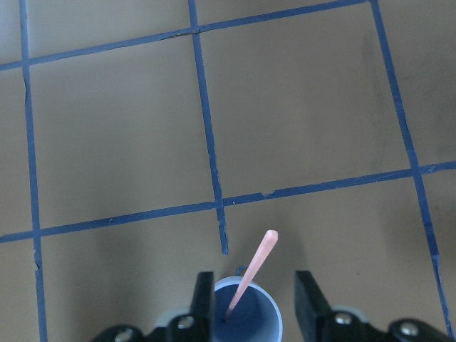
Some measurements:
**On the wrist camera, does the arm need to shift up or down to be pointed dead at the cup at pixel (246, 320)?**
Down

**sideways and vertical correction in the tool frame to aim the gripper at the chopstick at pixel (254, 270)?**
Right by 6mm, down by 27mm

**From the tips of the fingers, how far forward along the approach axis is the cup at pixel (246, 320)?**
Roughly 206mm

